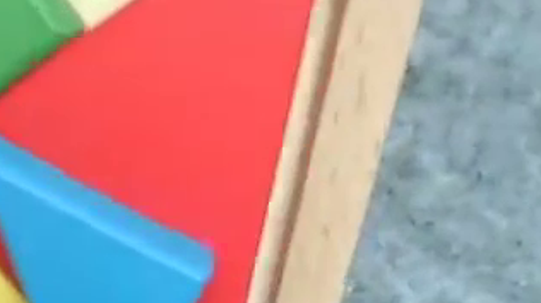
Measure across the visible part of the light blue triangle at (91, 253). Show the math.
Actual size ≈ 2.0 cm
Edge pixels: (19, 284), (161, 224)
Apparent size = √((161 - 19)² + (284 - 224)²) = 154 px
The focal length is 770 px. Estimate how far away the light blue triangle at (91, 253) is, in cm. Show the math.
Distance = focal length × actual size / apparent size = 770 × 2.0 / 154 = 10.0 cm
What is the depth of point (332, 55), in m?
0.097
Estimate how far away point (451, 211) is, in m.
0.114
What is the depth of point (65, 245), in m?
0.099
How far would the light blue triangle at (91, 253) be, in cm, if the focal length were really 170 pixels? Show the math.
Distance = focal length × actual size / apparent size = 170 × 2.0 / 154 = 2.2 cm
